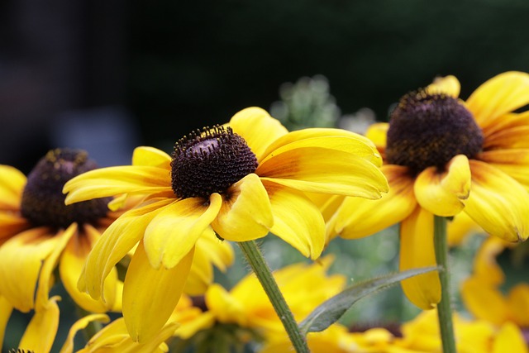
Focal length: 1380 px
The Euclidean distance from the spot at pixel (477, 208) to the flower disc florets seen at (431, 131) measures 5.3cm.
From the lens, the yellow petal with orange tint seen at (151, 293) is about 29.4cm away.
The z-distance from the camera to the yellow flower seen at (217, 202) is 30.6cm.
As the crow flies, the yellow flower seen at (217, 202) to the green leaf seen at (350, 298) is 3.6cm.
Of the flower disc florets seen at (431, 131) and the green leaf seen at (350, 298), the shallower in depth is the green leaf.
